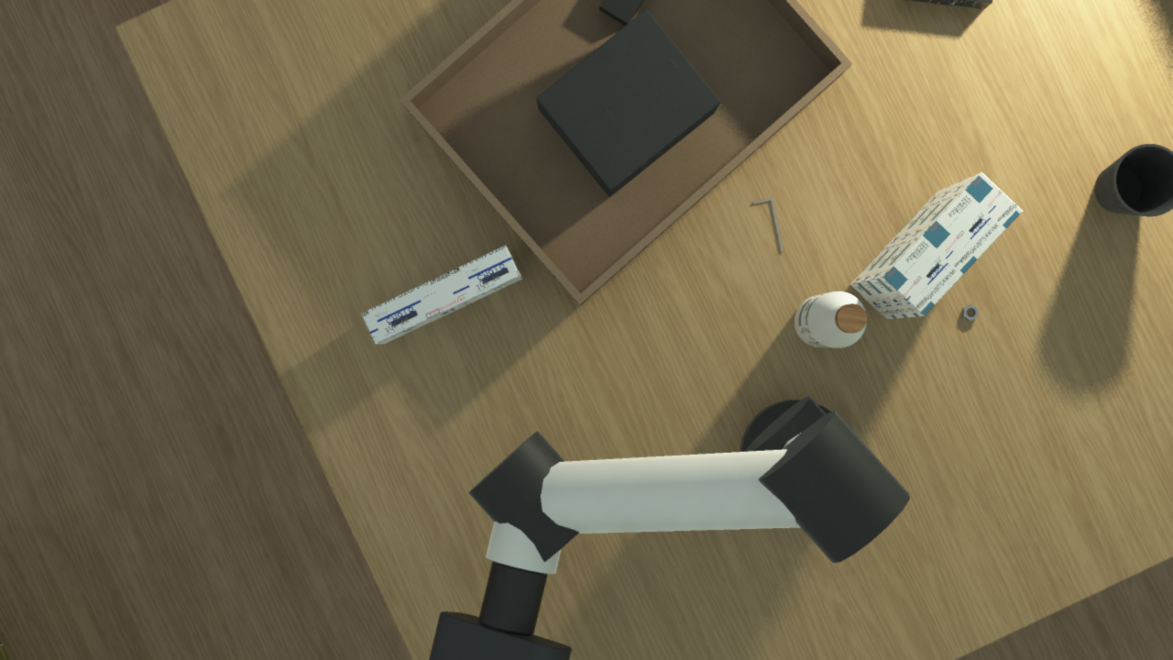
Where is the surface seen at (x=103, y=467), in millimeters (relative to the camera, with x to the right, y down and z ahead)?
(-752, 215, 2669)

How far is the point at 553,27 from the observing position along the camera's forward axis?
6.426 feet

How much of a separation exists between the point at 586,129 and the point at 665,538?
0.473 metres

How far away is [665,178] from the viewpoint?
1957 millimetres

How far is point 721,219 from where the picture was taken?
1960 millimetres

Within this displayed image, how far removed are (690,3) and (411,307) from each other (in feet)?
1.557

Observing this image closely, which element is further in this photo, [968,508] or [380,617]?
[380,617]

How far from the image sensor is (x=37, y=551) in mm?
2668

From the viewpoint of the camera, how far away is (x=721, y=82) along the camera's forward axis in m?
1.958

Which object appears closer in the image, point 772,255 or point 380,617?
point 772,255

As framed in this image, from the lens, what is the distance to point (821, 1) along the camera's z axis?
1.962 metres

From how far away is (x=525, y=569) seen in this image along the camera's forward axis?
1.744m

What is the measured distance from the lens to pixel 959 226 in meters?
1.741

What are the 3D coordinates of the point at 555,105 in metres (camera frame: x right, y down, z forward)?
(-0.033, -0.243, 1.863)

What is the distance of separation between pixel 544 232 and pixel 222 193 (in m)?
0.371

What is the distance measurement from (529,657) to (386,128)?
633 mm
